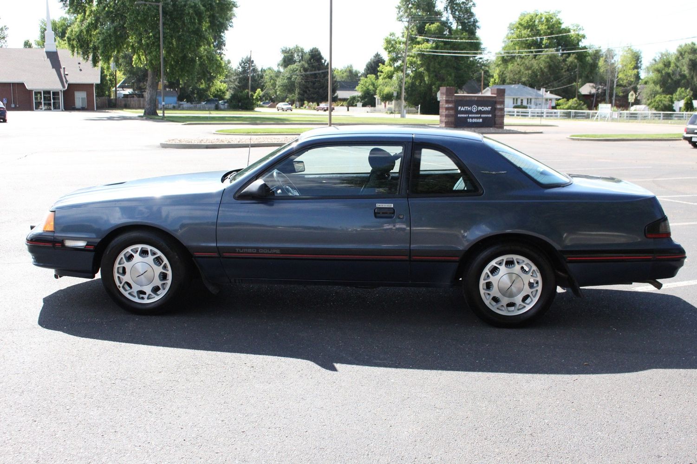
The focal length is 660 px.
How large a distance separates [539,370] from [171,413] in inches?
93.2

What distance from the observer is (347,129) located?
5.68 m

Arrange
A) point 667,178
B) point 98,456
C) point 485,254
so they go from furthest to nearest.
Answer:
point 667,178
point 485,254
point 98,456

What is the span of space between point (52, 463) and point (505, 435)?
228 centimetres

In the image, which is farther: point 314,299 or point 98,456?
point 314,299

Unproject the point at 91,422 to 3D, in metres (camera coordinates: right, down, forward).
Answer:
(-1.39, 1.04, 3.61)

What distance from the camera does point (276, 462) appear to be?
3225 millimetres

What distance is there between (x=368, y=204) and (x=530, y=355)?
5.35ft

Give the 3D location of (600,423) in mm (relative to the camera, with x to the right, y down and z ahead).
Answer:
(1403, 1066, 3697)

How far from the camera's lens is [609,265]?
512cm

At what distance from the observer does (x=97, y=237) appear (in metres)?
5.31

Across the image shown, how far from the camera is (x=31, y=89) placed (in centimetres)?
6925

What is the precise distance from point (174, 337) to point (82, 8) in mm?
56353

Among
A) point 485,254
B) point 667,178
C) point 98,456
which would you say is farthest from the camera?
point 667,178

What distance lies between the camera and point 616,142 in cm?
3064

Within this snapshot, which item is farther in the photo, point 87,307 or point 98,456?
point 87,307

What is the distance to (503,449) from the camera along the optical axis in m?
3.39

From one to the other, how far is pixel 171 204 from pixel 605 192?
3.42 meters

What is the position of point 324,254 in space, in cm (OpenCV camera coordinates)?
(-18, 17, 515)

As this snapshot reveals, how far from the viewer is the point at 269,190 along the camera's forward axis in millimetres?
5184

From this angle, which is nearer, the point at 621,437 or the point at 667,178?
the point at 621,437

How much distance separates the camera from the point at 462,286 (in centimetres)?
520

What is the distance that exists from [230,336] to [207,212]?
99 cm
